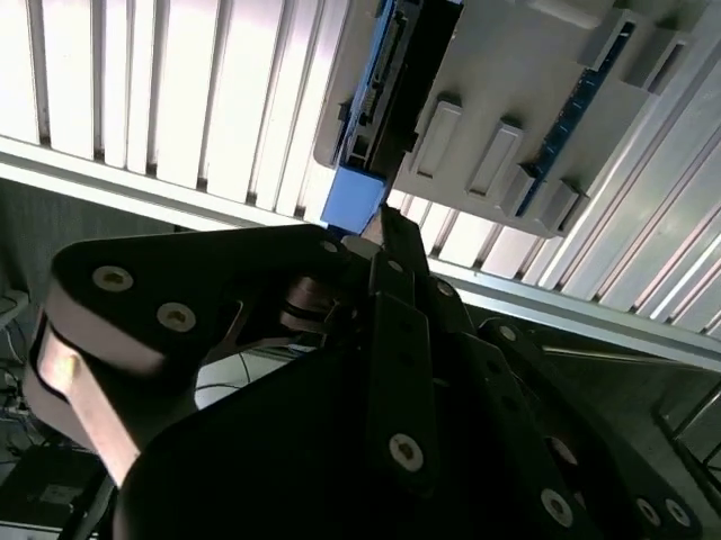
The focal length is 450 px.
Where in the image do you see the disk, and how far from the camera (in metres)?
[355, 200], 0.186 metres

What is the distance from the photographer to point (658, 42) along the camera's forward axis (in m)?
0.273

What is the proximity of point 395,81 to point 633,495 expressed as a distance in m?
0.142

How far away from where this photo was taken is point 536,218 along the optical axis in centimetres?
35.0

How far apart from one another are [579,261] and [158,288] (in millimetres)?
378

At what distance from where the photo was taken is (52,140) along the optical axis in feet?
1.082

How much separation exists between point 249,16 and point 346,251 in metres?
0.241

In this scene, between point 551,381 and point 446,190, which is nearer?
point 551,381

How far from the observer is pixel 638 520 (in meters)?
0.078

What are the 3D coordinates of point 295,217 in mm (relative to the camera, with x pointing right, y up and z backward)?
(-52, 41, -365)

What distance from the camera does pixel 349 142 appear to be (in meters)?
0.177

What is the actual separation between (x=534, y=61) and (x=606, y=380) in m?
1.378

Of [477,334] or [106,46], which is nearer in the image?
[477,334]

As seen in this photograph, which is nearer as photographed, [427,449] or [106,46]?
[427,449]

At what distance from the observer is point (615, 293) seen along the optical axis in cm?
39.6

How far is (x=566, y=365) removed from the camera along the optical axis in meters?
1.342

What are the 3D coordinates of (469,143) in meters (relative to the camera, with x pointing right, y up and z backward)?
(0.078, 0.088, -0.317)

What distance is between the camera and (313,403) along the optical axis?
0.241 feet
